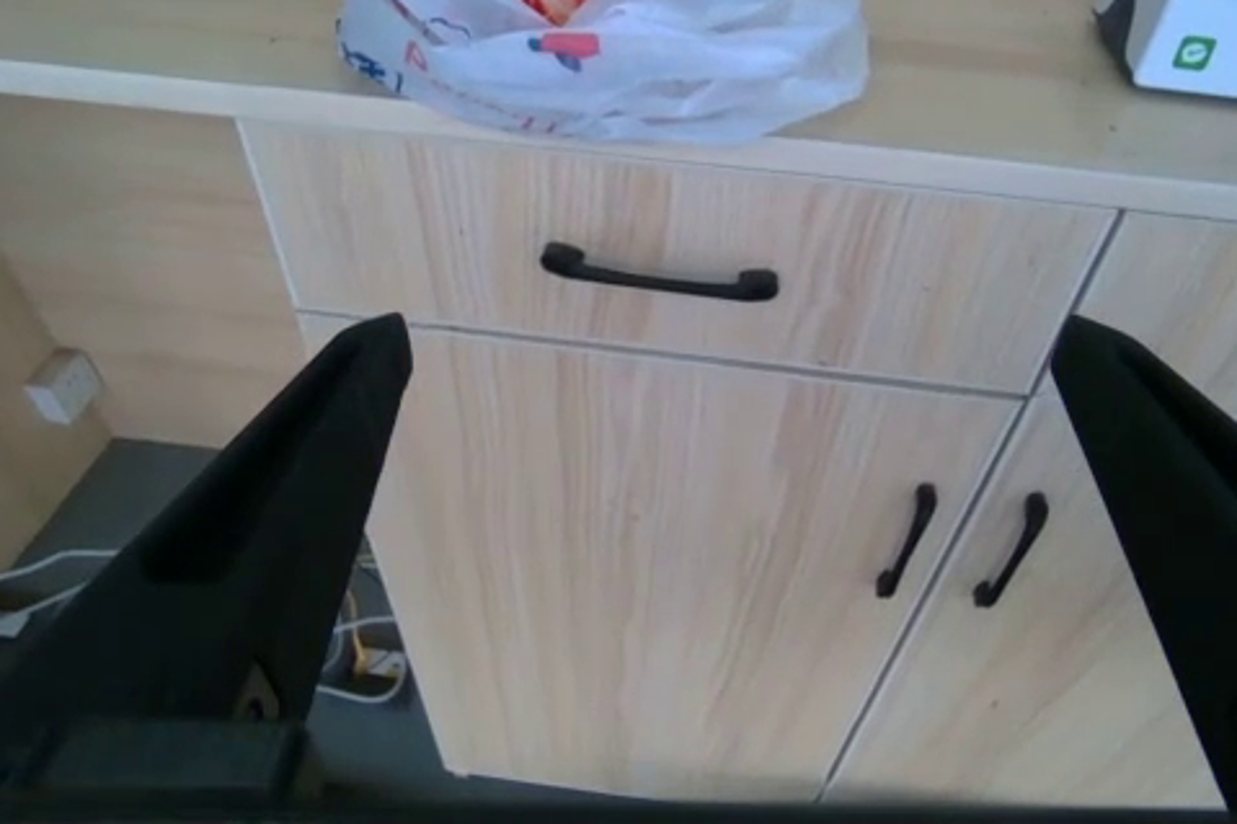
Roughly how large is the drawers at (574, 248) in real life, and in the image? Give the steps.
Real size ~ 44.7 cm
Edges: (268, 214), (1071, 303)
Apparent size = sqrt((1071 - 268)**2 + (303 - 214)**2) = 808 px
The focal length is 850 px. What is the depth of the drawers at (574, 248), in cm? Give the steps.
Distance = focal length * real size / apparent size = 850 * 44.7 / 808 = 47.0 cm
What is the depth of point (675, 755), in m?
0.94
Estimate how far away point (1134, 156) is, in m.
0.42
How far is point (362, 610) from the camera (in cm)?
124.8
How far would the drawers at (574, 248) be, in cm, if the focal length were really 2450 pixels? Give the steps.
Distance = focal length * real size / apparent size = 2450 * 44.7 / 808 = 135.5 cm
